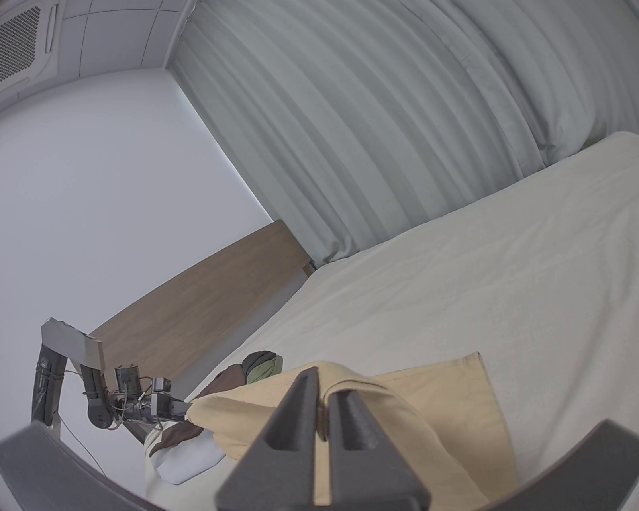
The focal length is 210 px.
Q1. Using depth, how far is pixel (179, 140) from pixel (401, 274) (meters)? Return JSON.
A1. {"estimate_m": 1.696}

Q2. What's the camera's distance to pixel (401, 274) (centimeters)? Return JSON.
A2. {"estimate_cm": 65.6}

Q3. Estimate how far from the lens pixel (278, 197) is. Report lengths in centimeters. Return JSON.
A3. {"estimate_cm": 138.7}

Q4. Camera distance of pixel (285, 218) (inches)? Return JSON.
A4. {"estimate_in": 56.6}

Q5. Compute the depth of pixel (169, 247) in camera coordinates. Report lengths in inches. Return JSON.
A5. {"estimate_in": 40.2}

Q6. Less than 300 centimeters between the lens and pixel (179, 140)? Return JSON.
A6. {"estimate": true}

